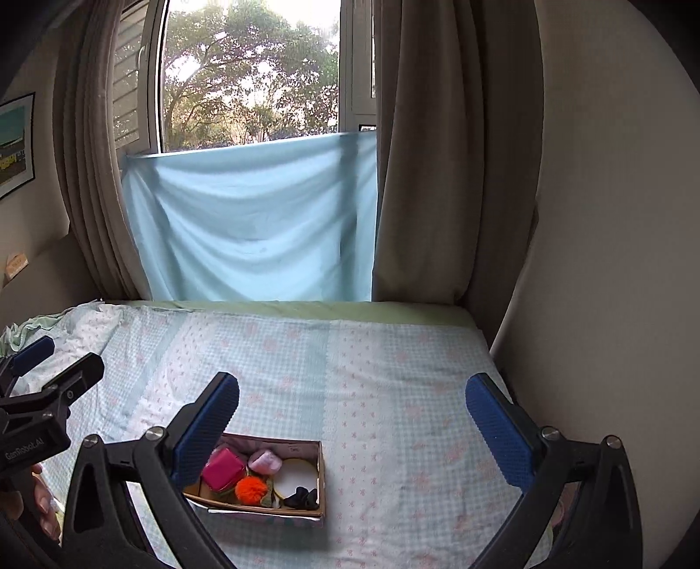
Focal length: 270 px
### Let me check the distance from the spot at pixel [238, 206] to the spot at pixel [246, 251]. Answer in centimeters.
About 21.5 cm apart.

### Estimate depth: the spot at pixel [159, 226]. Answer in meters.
It's roughly 1.067 m from the lens.

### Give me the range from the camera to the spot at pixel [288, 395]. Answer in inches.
Roughly 27.7 in.

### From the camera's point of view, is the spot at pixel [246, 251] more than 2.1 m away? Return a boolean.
false

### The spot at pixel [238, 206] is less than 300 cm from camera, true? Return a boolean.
true

